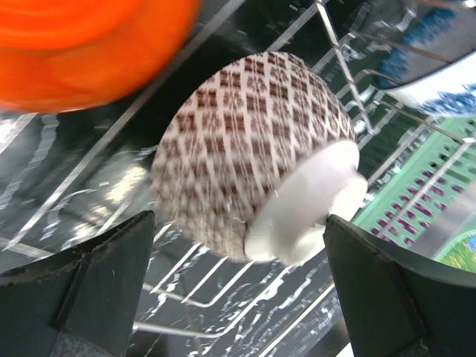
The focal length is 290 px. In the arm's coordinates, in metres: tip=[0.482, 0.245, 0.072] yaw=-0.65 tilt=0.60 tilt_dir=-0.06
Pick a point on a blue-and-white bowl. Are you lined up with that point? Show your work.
Blue-and-white bowl: at (435, 87)
Spot straight below the gripper: (237, 219)
Error right in the image ≈ 0.088 m
Error up in the image ≈ 0.062 m
Image right, in the arm's axes = (cos(yaw), sin(yaw)) = (cos(-0.65), sin(-0.65)) = (0.796, -0.605)
Image up, in the arm's axes = (-sin(yaw), cos(yaw)) = (0.605, 0.796)
Move = error right · image right + error up · image up = 0.088 · (0.796, -0.605) + 0.062 · (0.605, 0.796) = (0.108, -0.004) m
Target = tip + move = (0.482, 0.245) + (0.108, -0.004) = (0.590, 0.241) m
Distance to move = √(0.108² + (-0.004)²) = 0.108 m
Lined up (within 0.02 m)? 0.108 ≥ 0.02, so no
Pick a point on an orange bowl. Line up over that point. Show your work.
Orange bowl: at (78, 53)
Spot straight below the gripper: (237, 219)
Error right in the image ≈ -0.053 m
Error up in the image ≈ 0.086 m
Image right, in the arm's axes = (cos(yaw), sin(yaw)) = (cos(-0.65), sin(-0.65)) = (0.796, -0.605)
Image up, in the arm's axes = (-sin(yaw), cos(yaw)) = (0.605, 0.796)
Move = error right · image right + error up · image up = -0.053 · (0.796, -0.605) + 0.086 · (0.605, 0.796) = (0.010, 0.101) m
Target = tip + move = (0.482, 0.245) + (0.010, 0.101) = (0.492, 0.346) m
Distance to move = √(0.010² + 0.101²) = 0.101 m
Lined up already (within 0.02 m)? 0.101 ≥ 0.02, so no
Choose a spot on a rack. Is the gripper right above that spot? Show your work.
Rack: at (347, 93)
Spot straight below the gripper: (237, 219)
Error right in the image ≈ 0.135 m
Error up in the image ≈ 0.034 m
Image right, in the arm's axes = (cos(yaw), sin(yaw)) = (cos(-0.65), sin(-0.65)) = (0.796, -0.605)
Image up, in the arm's axes = (-sin(yaw), cos(yaw)) = (0.605, 0.796)
Move = error right · image right + error up · image up = 0.135 · (0.796, -0.605) + 0.034 · (0.605, 0.796) = (0.128, -0.055) m
Target = tip + move = (0.482, 0.245) + (0.128, -0.055) = (0.610, 0.190) m
Distance to move = √(0.128² + (-0.055)²) = 0.139 m
Lined up (within 0.02 m)? 0.139 ≥ 0.02, so no
